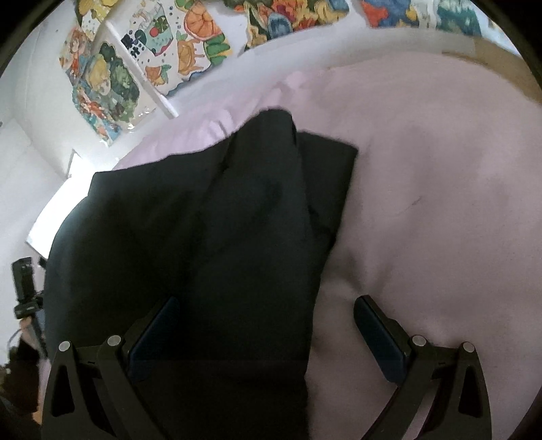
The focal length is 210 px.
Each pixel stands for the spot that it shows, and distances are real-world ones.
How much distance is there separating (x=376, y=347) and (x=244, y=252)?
0.079m

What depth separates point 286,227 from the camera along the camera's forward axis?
107 millimetres

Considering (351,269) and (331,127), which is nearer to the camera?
(351,269)

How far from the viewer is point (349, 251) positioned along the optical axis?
106 millimetres

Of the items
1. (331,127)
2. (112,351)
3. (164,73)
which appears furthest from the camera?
(164,73)

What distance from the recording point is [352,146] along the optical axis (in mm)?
131

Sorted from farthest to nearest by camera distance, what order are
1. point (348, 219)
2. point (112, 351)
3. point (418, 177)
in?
point (348, 219), point (418, 177), point (112, 351)

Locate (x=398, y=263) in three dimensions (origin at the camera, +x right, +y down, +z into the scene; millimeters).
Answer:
(58, 13, 79)

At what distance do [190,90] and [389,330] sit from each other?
0.594 metres

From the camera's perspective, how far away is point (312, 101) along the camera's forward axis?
21.5 centimetres

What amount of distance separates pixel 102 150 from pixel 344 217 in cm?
117.7

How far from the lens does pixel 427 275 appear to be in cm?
6.6

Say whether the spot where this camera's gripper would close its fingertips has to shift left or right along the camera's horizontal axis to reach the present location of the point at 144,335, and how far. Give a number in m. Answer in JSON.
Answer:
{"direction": "left", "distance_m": 0.053}

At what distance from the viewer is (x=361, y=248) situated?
0.100 m

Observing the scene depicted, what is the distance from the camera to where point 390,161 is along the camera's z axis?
0.343 ft

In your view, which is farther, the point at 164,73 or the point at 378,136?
the point at 164,73

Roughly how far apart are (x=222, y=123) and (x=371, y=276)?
1.037ft

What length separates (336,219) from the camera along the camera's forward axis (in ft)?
0.384

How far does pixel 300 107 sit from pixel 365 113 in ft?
0.352

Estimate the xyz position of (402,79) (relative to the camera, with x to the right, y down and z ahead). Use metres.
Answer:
(0.129, -0.148, 0.125)

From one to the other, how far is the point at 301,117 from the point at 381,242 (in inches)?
7.04

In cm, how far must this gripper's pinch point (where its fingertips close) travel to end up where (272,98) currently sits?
27.4

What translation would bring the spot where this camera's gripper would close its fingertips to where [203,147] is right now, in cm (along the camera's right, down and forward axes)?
(-10.3, -17.6, 17.0)

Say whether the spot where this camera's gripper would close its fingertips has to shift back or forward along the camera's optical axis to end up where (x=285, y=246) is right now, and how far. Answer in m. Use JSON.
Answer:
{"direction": "back", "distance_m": 0.025}

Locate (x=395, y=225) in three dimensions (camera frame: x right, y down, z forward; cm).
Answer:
(6.2, -0.4, 8.8)

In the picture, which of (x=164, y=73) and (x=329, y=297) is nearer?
(x=329, y=297)

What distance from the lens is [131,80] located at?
393mm
